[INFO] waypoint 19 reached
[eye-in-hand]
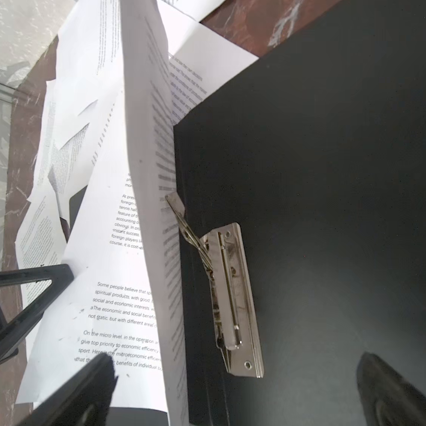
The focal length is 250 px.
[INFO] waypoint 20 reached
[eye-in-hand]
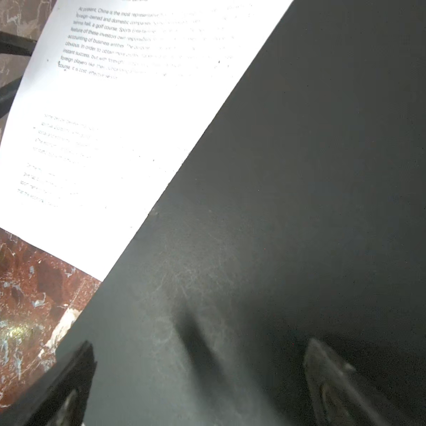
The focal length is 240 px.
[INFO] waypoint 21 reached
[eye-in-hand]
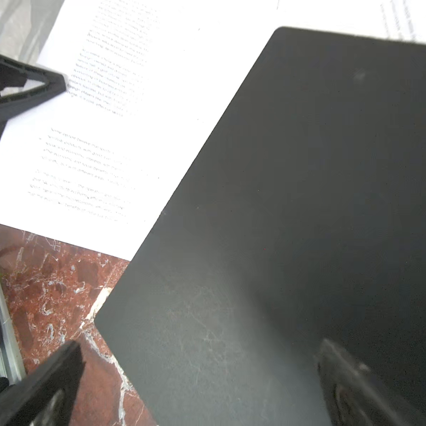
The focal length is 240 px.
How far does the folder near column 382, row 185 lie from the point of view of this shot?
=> 153 mm
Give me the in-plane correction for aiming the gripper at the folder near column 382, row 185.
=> Right: 120 mm, then up: 35 mm
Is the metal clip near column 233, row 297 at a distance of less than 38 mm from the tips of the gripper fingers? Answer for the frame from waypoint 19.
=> Nope
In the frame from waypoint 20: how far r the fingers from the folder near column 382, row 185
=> 95 mm
